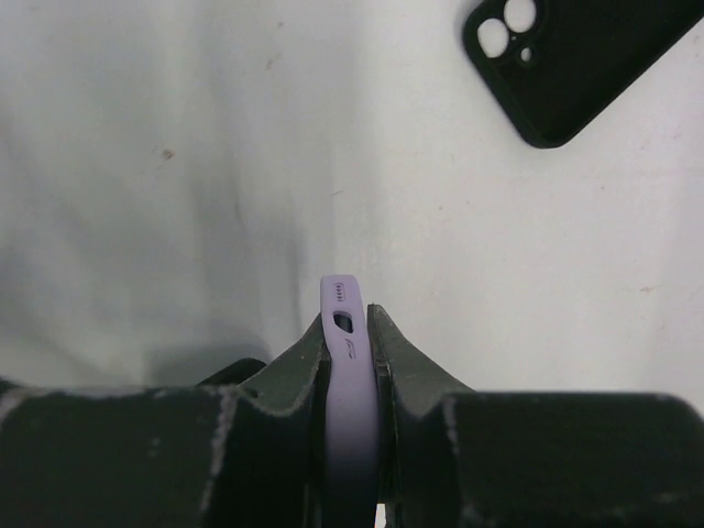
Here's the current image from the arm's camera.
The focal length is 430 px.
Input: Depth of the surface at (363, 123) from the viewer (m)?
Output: 0.197 m
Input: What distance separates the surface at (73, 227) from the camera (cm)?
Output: 17.9 cm
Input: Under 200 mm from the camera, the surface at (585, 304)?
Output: no
